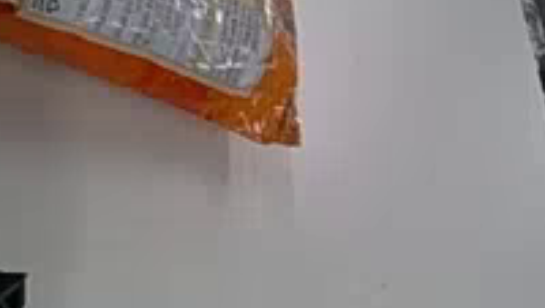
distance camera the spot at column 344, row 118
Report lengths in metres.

0.38

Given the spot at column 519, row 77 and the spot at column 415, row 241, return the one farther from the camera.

spot at column 519, row 77

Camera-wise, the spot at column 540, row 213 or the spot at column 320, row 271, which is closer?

spot at column 320, row 271

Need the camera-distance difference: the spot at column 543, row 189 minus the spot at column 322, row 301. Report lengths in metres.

0.15

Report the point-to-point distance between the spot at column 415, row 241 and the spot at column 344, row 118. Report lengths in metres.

0.09

